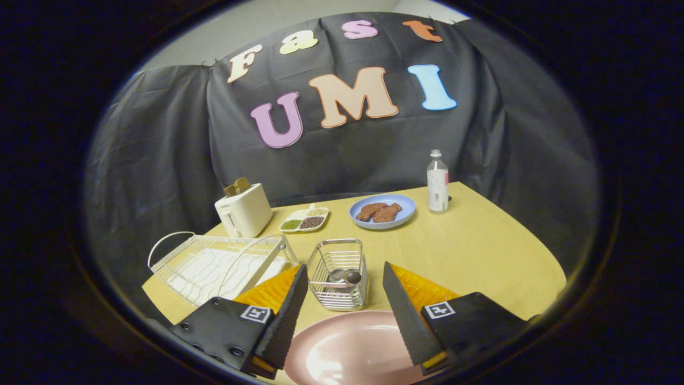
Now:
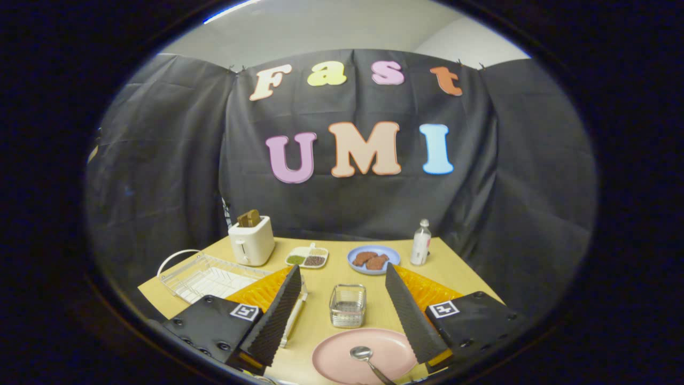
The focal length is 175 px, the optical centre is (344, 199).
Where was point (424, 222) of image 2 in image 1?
[436, 153]
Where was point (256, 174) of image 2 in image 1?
[247, 148]
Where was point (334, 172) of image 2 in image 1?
[325, 124]
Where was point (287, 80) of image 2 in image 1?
[260, 56]
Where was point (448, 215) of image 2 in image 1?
[464, 154]
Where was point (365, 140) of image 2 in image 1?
[351, 86]
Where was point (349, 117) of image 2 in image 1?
[328, 70]
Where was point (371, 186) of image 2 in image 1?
[370, 133]
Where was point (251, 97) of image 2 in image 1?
[228, 80]
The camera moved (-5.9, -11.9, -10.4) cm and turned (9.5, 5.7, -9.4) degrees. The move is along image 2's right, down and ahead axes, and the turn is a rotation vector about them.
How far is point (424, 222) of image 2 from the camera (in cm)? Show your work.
Same point in image 1: (436, 153)
Lens distortion: too large to triangulate
Depth by eye ≈ 56.6 cm
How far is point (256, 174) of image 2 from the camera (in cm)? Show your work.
Same point in image 1: (247, 148)
Lens distortion: too large to triangulate
Depth by eye ≈ 94.1 cm
